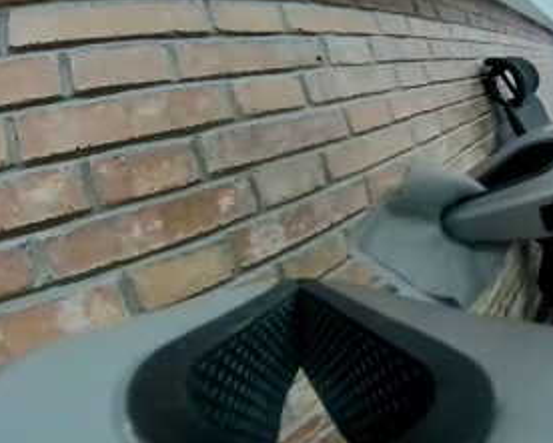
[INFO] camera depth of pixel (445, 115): 0.614 meters
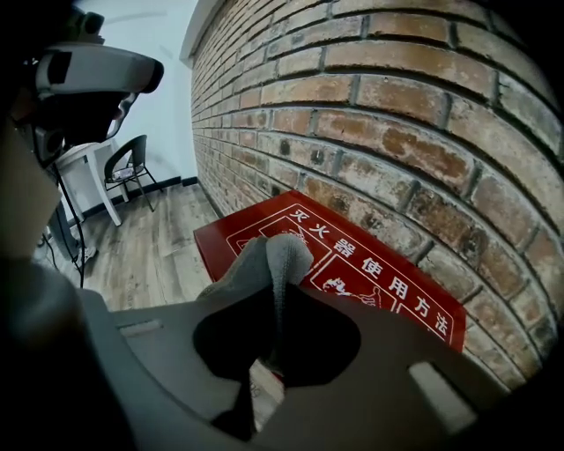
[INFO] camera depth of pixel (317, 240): 0.157 meters
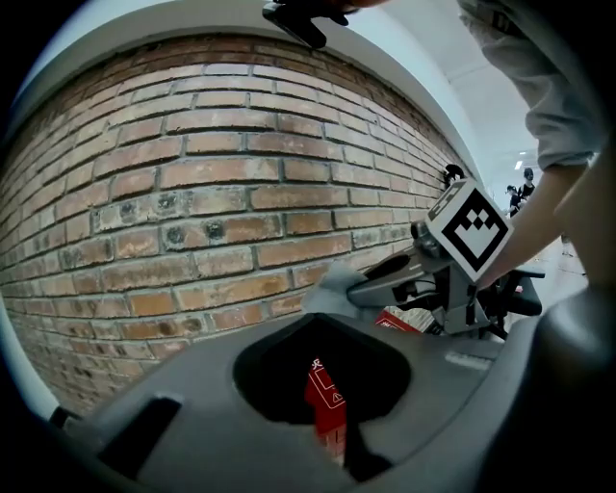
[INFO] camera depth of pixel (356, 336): 0.070 meters
